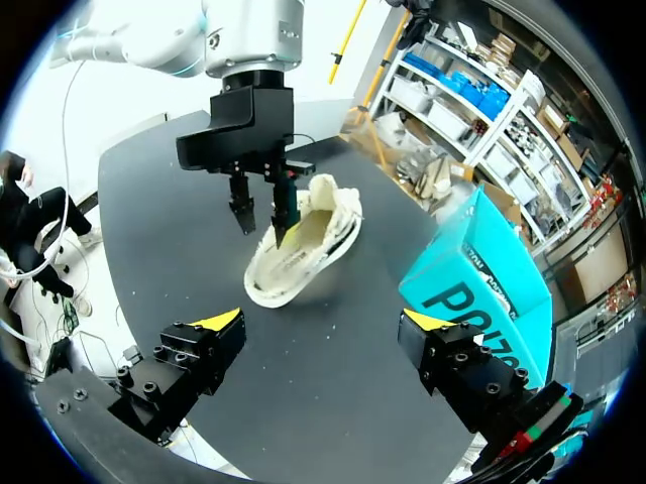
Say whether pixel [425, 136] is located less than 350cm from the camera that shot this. Yes.
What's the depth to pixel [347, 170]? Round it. 53cm.
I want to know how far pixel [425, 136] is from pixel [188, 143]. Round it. 254cm.
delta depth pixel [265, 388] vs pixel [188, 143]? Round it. 10cm.
